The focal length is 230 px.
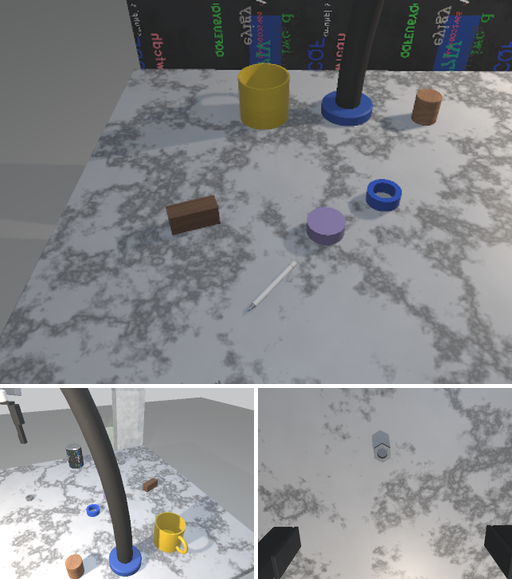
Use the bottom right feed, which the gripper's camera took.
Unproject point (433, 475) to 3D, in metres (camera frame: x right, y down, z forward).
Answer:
(0.081, -0.014, 0.382)

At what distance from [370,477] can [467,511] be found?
178 mm

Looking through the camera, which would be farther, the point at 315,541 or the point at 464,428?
the point at 315,541

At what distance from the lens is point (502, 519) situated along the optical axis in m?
0.41

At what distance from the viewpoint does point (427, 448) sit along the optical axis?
36.9cm

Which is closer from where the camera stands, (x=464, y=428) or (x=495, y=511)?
(x=464, y=428)

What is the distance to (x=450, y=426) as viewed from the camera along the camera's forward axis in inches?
14.12

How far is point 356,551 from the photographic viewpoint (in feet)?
1.41

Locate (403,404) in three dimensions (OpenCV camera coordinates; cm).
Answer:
(2.8, -11.9, 35.0)

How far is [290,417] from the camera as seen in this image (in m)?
0.36

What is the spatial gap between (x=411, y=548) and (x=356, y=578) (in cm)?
12.5

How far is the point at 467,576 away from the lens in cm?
44.2

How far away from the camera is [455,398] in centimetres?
34.6

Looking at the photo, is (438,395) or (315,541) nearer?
(438,395)

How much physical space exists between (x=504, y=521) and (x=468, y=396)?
0.736 ft

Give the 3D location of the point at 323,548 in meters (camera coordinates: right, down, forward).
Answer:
(-0.115, 0.121, 0.427)

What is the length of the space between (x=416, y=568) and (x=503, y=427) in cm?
29.0

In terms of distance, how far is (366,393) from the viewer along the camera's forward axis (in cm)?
34.6

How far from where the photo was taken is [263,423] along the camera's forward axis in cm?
36.0

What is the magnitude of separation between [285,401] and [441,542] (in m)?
0.35

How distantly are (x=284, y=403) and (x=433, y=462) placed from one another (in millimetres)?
249
